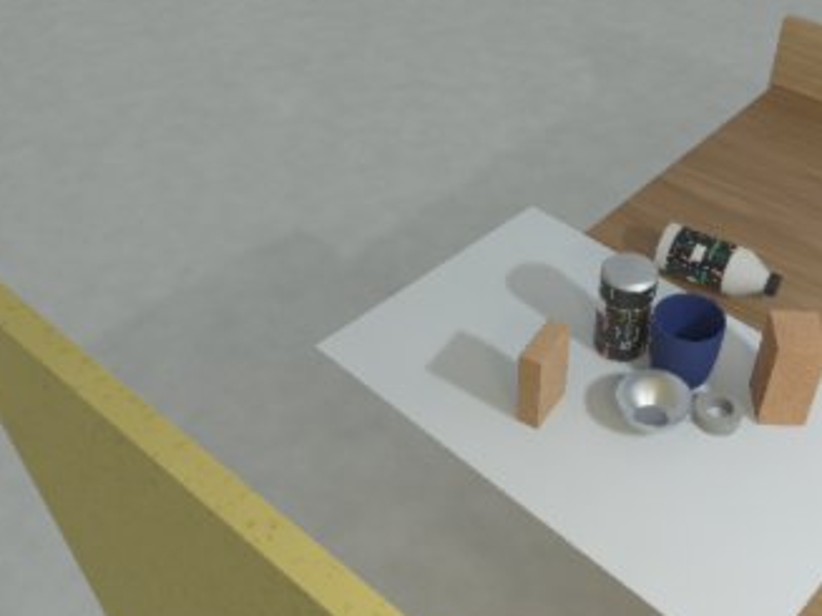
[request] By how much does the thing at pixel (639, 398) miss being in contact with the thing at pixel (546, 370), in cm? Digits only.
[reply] 5.9
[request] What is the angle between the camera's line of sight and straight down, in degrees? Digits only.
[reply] 48
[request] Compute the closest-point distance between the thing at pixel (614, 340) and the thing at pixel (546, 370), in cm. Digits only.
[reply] 7.2
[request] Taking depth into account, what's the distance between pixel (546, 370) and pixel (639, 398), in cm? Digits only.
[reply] 13.5
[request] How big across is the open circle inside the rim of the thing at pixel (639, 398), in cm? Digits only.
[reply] 8.4
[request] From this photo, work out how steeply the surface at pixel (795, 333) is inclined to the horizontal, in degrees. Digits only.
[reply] 0
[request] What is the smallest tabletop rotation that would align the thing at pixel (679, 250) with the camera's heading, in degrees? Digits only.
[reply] 51
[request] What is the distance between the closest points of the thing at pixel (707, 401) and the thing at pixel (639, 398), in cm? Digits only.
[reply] 1.2
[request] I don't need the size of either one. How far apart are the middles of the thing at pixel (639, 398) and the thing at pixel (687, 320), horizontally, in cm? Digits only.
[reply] 9.0
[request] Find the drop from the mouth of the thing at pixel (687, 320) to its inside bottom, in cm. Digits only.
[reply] 7.8
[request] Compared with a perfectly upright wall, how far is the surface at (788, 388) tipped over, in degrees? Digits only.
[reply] 0
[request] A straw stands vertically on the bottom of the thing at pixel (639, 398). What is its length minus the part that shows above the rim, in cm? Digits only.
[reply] 3.5
